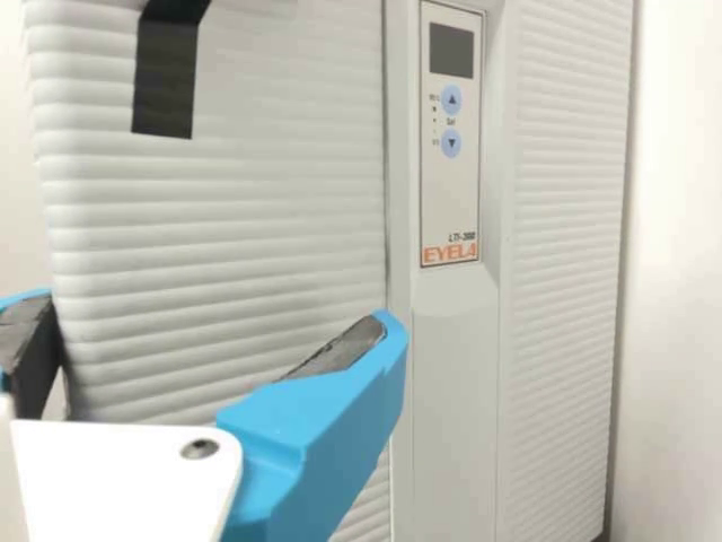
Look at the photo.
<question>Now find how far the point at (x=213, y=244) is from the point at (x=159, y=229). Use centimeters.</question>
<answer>1.5 cm</answer>
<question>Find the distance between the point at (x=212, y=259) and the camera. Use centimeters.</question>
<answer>14.5 cm</answer>
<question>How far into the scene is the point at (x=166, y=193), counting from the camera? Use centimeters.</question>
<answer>13.6 cm</answer>
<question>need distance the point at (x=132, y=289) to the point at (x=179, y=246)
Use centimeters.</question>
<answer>1.6 cm</answer>
